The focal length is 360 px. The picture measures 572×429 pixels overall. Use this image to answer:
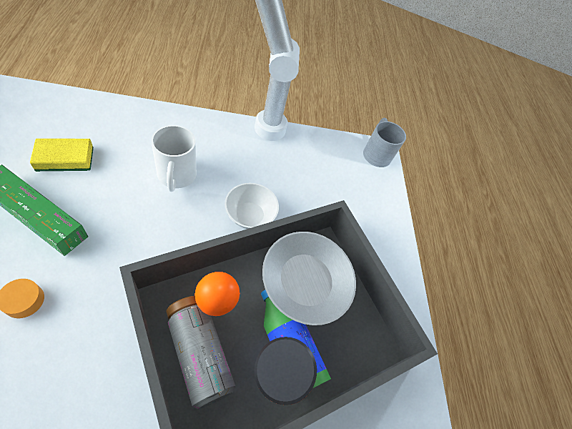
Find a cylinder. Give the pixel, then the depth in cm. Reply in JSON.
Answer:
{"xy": [21, 298], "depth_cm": 53.2}

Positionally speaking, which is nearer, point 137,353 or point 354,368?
point 137,353

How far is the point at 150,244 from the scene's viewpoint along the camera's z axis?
0.640 meters

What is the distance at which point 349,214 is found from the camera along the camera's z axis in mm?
664

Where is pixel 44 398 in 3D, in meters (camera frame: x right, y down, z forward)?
(-0.331, 0.252, 0.493)

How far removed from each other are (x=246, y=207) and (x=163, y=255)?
20.9 centimetres

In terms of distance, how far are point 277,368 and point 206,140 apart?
20.06 inches

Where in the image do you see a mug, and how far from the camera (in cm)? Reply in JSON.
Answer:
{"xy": [177, 164], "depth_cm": 65.5}

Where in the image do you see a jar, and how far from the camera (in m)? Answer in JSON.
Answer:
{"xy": [199, 353], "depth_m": 0.499}

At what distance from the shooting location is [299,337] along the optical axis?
0.537 metres

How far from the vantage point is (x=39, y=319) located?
0.543 m

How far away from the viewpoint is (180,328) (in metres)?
0.517

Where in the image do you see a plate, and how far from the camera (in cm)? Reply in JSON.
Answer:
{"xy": [309, 278], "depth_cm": 60.2}

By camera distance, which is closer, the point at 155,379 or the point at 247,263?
the point at 155,379

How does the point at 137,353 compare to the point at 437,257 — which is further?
the point at 437,257

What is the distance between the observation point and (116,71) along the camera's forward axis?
2123mm

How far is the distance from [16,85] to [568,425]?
224.4 cm

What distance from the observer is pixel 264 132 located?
31.78 inches

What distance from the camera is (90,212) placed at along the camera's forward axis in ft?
2.135

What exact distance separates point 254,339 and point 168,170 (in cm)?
32.4

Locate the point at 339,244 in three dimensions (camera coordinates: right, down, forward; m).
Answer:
(0.107, 0.059, 0.712)
